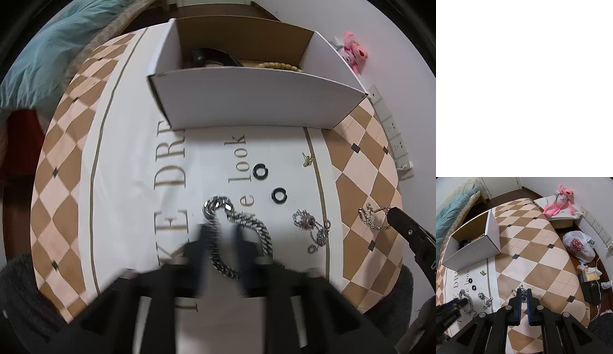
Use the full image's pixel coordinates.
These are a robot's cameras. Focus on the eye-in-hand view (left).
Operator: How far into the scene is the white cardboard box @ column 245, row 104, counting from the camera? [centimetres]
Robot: The white cardboard box @ column 245, row 104 has a depth from the camera of 12.0 cm.
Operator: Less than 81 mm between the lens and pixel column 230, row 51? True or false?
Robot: False.
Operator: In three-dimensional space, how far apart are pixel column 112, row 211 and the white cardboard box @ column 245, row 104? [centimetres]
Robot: Measured point to point, pixel column 112, row 211 and the white cardboard box @ column 245, row 104 are 14.9 cm apart.
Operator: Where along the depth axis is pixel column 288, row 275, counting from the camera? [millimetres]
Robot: Along the camera's viewing axis, pixel column 288, row 275 is 70 mm out.
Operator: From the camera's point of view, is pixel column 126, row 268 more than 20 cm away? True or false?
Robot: False.
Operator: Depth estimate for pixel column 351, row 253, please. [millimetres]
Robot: In this image, the depth of pixel column 351, row 253 is roughly 125 mm.
